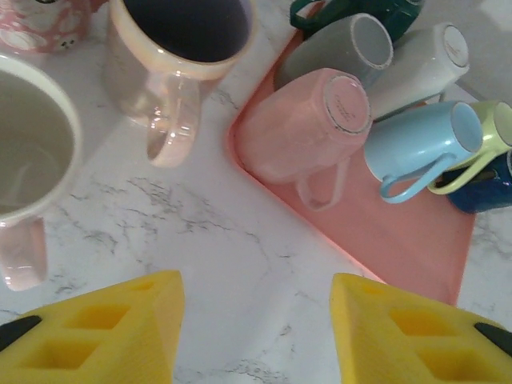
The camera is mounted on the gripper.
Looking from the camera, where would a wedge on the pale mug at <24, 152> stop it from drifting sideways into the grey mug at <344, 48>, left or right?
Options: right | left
right

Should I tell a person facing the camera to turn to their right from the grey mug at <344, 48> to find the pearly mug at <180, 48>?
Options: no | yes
yes

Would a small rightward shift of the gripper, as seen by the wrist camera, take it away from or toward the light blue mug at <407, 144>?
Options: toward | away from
toward

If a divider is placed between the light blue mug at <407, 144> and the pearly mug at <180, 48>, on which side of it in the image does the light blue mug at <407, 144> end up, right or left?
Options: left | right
right

